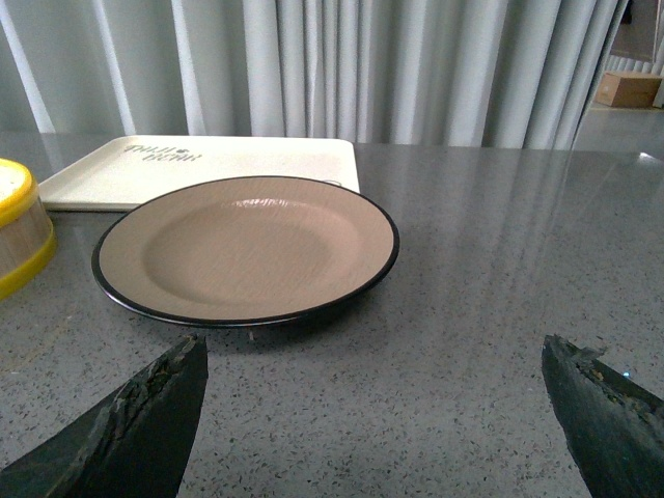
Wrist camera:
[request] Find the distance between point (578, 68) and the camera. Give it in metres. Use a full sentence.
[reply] In this image, the depth of point (578, 68) is roughly 0.642 metres.
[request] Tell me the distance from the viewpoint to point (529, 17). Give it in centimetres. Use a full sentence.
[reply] The estimated depth of point (529, 17) from the camera is 61.6 centimetres.
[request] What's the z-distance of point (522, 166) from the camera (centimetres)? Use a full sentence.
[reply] Relative to the camera, point (522, 166) sits at a depth of 63.0 centimetres.
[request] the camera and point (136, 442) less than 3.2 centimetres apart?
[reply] No
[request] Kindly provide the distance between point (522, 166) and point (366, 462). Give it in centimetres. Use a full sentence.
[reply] distance from point (522, 166) to point (366, 462) is roughly 55.7 centimetres
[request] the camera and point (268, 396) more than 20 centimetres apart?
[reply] Yes
